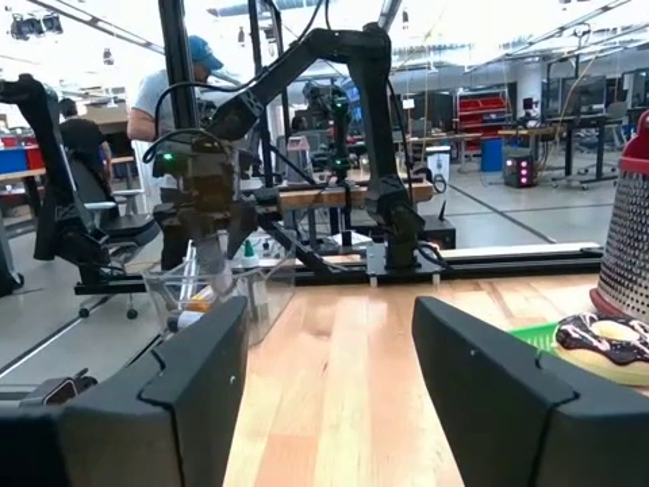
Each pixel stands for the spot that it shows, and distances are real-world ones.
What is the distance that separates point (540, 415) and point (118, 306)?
11.088ft

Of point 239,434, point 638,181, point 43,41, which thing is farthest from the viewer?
point 43,41

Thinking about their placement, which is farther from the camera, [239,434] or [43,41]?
[43,41]

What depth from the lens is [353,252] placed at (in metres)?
0.967

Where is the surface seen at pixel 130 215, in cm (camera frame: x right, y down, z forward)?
(-147.5, -21.1, 323.5)

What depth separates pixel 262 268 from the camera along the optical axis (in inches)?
24.83

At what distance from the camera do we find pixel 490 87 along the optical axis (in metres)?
5.329

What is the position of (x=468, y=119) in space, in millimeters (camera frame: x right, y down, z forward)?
(1737, -1504, 5431)

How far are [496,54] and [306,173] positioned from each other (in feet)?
13.216

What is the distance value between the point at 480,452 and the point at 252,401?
0.413 m

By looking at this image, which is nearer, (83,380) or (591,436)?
(591,436)

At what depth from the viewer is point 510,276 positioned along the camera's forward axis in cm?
76.3

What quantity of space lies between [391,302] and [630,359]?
0.378m

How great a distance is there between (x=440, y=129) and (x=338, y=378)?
5.303 meters

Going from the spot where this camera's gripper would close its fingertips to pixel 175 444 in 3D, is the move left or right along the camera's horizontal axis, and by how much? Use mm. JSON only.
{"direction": "left", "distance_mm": 24}

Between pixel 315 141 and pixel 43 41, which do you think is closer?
pixel 315 141

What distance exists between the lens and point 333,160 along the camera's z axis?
2.200 meters

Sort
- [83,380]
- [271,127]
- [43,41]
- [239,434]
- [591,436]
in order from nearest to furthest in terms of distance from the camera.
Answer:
[591,436]
[239,434]
[83,380]
[271,127]
[43,41]

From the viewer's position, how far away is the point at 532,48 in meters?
5.150

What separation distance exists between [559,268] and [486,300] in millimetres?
180

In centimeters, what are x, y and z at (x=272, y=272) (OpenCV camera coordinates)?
(-7.9, 4.3, 65.8)

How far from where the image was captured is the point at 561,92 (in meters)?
5.298

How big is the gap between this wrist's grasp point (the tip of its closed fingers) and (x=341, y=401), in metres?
0.368

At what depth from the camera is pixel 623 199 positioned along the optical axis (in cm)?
54.9

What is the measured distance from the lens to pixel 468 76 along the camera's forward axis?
205.19 inches

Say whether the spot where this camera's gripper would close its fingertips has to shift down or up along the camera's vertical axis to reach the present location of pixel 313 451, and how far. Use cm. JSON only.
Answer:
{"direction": "down", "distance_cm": 16.0}

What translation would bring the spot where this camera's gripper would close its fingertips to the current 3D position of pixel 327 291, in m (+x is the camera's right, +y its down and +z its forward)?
(0.001, 0.064, 0.649)
